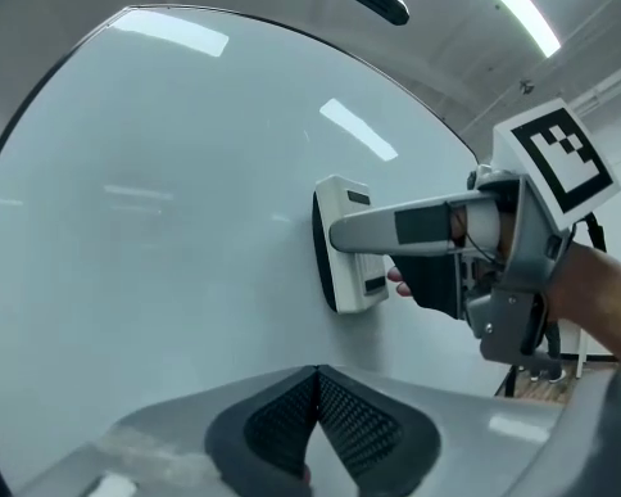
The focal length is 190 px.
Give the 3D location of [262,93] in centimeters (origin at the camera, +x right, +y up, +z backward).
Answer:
(-6.2, 20.8, -21.8)

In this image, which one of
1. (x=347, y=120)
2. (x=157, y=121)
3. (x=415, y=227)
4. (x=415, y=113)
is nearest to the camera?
(x=415, y=227)

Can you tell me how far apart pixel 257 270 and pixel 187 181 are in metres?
0.102

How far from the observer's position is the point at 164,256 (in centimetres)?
12.9

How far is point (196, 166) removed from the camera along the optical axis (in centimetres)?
15.9

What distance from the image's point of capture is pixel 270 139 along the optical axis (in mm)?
204

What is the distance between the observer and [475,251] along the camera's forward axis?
0.095 metres

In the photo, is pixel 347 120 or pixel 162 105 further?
pixel 347 120

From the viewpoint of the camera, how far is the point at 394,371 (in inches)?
7.33

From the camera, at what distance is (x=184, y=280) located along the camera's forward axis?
0.426 ft

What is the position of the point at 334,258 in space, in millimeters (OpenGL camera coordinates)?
(18, -8, -146)

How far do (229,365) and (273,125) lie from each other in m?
0.253

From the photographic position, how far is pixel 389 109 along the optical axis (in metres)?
0.364

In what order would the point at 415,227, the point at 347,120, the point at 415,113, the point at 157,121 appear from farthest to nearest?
the point at 415,113 > the point at 347,120 > the point at 157,121 > the point at 415,227

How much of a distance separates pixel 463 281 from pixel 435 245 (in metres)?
0.051

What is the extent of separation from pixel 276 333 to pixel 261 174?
0.151 metres

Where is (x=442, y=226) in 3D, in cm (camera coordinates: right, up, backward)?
(7.5, 1.3, -9.9)

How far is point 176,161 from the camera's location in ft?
0.497

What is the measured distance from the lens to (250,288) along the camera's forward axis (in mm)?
151

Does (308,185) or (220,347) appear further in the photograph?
(308,185)

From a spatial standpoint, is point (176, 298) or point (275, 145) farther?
point (275, 145)

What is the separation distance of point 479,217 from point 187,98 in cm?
29.2

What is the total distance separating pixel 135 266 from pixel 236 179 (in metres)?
0.116
